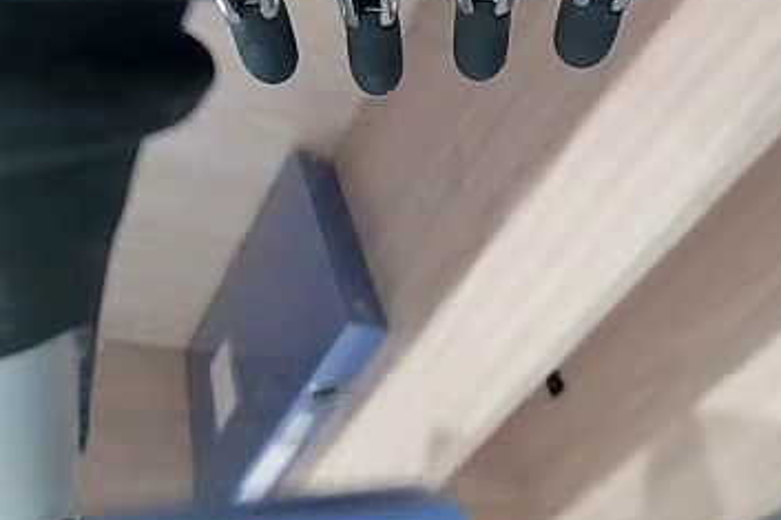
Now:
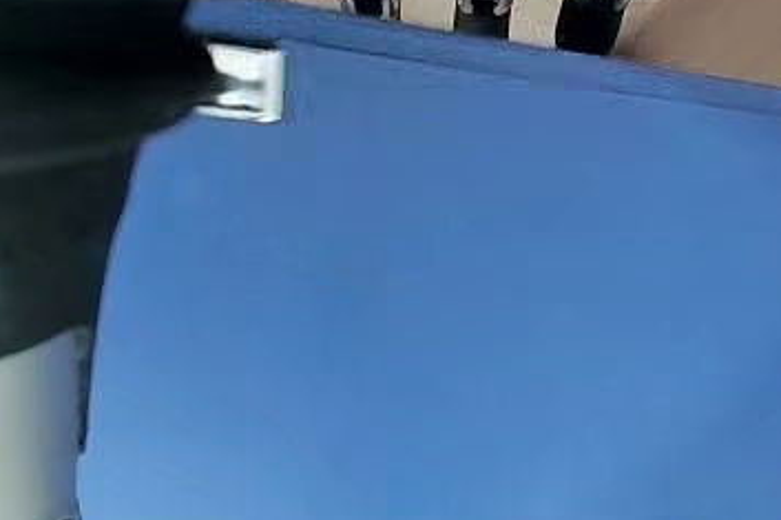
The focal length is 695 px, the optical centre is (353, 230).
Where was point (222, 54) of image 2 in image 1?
on the gripper
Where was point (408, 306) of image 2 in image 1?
out of view
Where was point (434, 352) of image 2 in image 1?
out of view
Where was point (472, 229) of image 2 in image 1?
out of view
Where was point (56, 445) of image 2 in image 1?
on the gripper
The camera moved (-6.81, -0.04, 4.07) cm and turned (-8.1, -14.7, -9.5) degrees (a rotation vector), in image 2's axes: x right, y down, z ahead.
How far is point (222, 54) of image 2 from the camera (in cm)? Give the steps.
In image 1: it moves with the camera, so can't triangulate
Depth ≈ 8.4 cm
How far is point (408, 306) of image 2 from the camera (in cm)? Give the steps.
In image 1: out of view, so can't triangulate
Depth ≈ 11.3 cm
